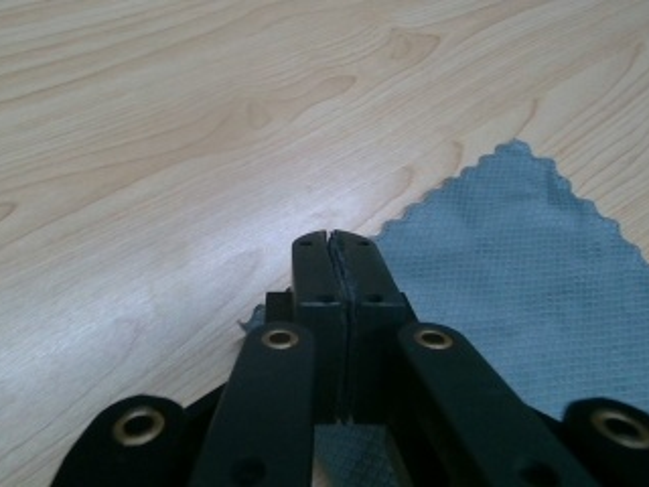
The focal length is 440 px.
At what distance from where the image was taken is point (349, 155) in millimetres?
202

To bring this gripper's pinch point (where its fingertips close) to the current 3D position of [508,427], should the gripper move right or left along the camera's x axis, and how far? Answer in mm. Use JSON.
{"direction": "right", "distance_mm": 23}

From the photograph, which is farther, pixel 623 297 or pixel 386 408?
pixel 623 297

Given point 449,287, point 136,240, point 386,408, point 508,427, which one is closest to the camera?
point 508,427

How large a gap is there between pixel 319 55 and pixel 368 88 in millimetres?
31

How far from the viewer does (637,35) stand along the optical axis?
1.003ft

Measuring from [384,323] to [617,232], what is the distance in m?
0.186

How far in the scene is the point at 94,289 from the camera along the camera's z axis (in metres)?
0.147

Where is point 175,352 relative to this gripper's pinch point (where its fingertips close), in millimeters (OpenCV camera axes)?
(-50, 29, 31)

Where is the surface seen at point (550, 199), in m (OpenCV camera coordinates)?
(0.106, -0.021, 0.217)

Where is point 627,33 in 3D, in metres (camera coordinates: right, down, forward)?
(0.197, -0.137, 0.304)

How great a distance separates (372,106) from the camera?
0.719 ft

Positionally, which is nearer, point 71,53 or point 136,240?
point 136,240

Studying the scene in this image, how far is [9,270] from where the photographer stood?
5.59 inches

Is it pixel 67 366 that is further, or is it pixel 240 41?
pixel 240 41

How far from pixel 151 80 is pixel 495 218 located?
0.168 m

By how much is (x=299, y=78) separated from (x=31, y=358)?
0.544ft

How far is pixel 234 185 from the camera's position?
0.179 m

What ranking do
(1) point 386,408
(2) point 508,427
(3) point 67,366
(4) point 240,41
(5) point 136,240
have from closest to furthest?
(2) point 508,427, (1) point 386,408, (3) point 67,366, (5) point 136,240, (4) point 240,41

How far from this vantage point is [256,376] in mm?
65

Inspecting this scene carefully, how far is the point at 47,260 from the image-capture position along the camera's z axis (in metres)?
0.147

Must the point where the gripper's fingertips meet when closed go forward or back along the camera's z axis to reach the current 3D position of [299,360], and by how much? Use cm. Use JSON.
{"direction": "back", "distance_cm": 4.5}

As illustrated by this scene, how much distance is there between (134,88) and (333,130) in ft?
0.301

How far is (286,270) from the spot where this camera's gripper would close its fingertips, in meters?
0.056

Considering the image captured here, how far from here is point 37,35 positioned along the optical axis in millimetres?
189

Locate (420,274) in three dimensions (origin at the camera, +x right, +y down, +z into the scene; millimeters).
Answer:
(38, 13, 182)

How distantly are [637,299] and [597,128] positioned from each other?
3.94 inches
